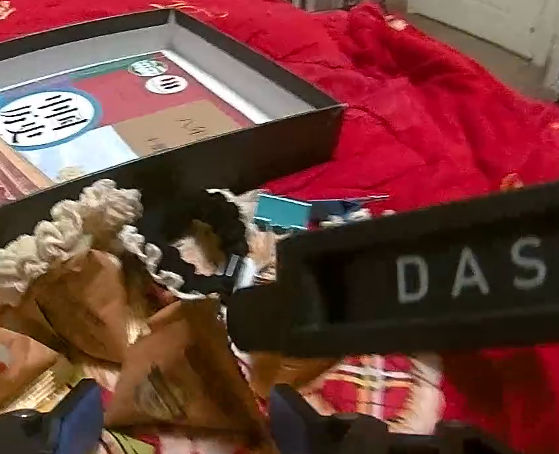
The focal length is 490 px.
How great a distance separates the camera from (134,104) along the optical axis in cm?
33.1

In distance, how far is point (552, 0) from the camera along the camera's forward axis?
87.62 inches

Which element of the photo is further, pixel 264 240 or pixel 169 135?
pixel 169 135

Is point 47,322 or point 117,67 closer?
point 47,322

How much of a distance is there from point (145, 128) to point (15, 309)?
16.6cm

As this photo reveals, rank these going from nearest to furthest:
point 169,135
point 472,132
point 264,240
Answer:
point 264,240 < point 169,135 < point 472,132

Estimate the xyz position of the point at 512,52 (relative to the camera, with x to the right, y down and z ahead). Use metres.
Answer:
(1.399, -1.029, 2.545)

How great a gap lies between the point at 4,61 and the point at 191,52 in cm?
15.7

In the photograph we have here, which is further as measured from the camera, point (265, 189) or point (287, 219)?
point (265, 189)

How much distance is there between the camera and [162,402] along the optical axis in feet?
0.460

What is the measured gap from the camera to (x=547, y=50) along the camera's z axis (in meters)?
2.383

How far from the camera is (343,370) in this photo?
0.188 meters

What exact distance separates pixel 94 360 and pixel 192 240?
7.8 centimetres

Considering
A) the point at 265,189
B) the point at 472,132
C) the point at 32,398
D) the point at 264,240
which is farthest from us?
the point at 472,132

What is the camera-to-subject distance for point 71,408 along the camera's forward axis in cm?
9.8

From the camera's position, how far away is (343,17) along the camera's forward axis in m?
0.552

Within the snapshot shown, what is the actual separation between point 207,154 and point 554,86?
224.1 cm

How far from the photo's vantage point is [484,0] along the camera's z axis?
2.515m

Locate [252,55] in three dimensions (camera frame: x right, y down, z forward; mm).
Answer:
(-16, -126, 347)

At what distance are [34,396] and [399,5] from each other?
3.081 m

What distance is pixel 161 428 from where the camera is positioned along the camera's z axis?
16.0 centimetres

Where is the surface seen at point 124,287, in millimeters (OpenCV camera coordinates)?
(-59, 23, 181)

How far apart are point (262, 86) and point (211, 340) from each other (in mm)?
255
